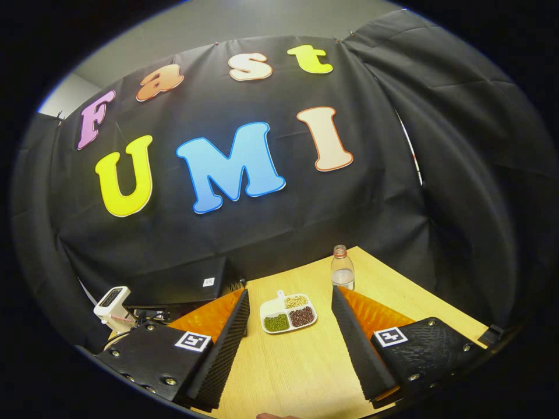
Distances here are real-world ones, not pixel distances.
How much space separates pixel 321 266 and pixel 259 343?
0.421 metres

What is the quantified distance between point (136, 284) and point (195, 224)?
0.357 m

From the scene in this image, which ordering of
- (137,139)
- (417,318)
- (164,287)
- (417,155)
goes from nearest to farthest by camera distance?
(417,318) → (164,287) → (137,139) → (417,155)

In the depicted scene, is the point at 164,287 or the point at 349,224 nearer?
the point at 164,287

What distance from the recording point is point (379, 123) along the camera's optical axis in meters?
0.697

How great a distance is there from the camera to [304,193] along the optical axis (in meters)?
0.697

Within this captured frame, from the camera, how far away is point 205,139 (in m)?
0.609

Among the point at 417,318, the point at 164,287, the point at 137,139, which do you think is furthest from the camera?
the point at 137,139

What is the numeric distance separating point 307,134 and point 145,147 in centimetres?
64.9

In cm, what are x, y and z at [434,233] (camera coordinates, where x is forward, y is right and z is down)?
(72.7, 81.2, 13.9)

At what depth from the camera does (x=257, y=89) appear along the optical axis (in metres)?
0.626

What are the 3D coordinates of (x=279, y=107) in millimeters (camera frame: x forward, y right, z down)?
(647, -5, -461)

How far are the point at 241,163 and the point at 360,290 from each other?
62.3 centimetres

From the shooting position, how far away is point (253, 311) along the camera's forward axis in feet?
1.692

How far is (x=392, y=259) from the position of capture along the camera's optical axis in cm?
75.4

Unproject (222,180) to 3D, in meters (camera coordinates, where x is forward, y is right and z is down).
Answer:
(0.636, -0.202, -0.116)

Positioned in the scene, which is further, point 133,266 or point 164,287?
point 133,266

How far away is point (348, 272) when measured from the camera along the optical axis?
1.335ft

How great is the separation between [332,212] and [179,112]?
782 millimetres

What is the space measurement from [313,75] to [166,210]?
930mm

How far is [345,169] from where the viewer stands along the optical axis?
70.9 centimetres

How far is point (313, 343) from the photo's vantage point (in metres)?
0.328
